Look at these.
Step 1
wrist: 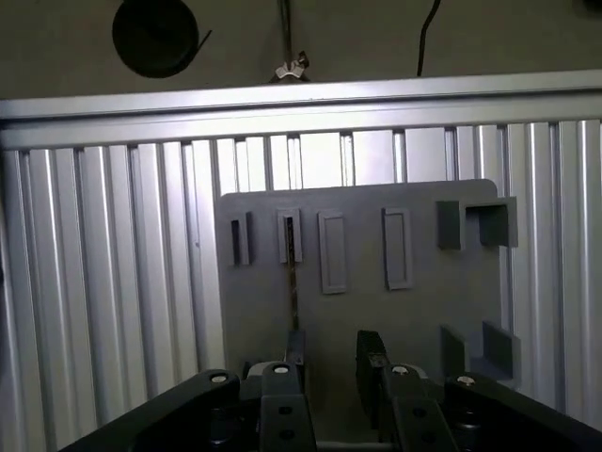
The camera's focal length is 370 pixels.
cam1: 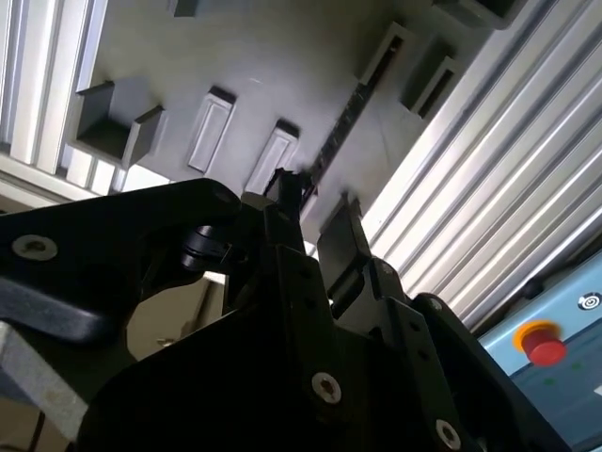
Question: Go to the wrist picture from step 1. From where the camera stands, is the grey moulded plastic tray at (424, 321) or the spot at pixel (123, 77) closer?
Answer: The grey moulded plastic tray at (424, 321) is closer.

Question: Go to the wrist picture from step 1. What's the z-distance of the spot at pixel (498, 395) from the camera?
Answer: Around 4.0 inches.

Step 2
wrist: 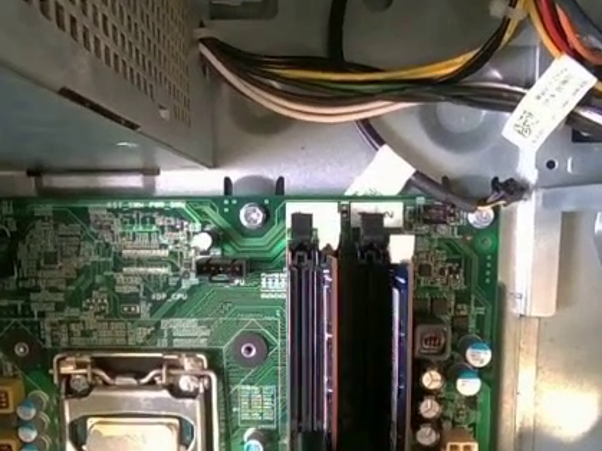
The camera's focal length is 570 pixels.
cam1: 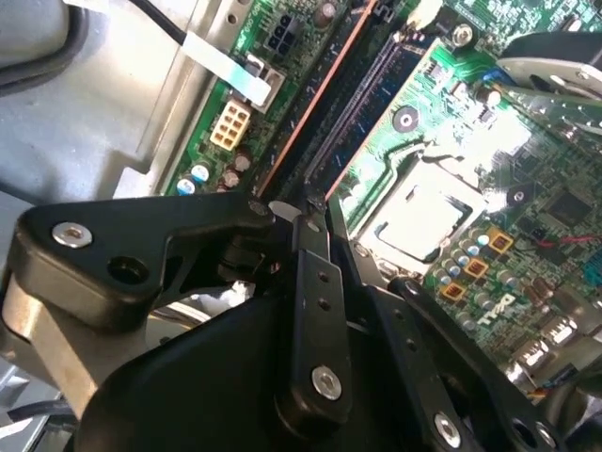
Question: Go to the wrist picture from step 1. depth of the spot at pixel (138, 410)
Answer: It's 3.5 inches away.

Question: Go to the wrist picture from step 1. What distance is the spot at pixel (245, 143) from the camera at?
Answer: It's 10.9 inches away.

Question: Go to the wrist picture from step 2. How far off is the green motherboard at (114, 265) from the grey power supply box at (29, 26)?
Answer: Straight line: 5.2 inches.

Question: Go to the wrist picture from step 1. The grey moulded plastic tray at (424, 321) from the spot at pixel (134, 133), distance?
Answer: Looks like 10.0 inches.

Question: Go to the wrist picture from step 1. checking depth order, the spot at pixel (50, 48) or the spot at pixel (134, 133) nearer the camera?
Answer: Looks like the spot at pixel (134, 133).

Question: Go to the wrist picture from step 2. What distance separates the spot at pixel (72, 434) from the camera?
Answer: About 7.0 inches from the camera.

